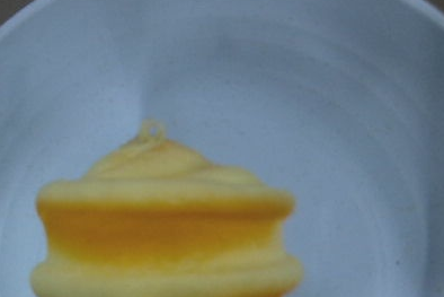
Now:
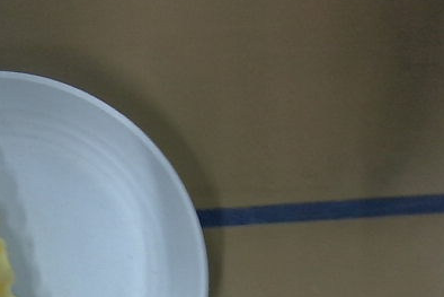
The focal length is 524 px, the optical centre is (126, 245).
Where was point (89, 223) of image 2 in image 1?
[326, 207]
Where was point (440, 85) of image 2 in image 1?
out of view
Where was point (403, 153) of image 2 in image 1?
out of view
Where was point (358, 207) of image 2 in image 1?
out of view
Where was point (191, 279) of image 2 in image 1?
out of view
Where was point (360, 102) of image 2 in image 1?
out of view
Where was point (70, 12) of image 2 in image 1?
out of view
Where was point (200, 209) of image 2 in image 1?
out of view
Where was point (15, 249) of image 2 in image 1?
hidden
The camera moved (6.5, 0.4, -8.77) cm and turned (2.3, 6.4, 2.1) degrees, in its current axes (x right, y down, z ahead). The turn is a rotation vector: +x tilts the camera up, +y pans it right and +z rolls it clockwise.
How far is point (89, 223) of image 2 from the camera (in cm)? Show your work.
Same point in image 1: (326, 207)
Lens distortion: small
With the camera's turn undone = (326, 207) rotated by (-2.3, -6.4, -2.1) degrees = (260, 223)
Disparity in x = 260 - 89 = 171 px
Pixels from centre = 260 - 126 = 134 px
Depth = (focal length · move right - pixels from centre · move ahead) / disparity = (524 · 6.5 - 134 · (-8.77)) / 171 = (3406 - (-1175.18)) / 171 = 4581.18 / 171 = 26.8 cm
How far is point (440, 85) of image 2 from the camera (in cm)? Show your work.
Same point in image 1: out of view, so can't triangulate
Depth ≈ 25.6 cm
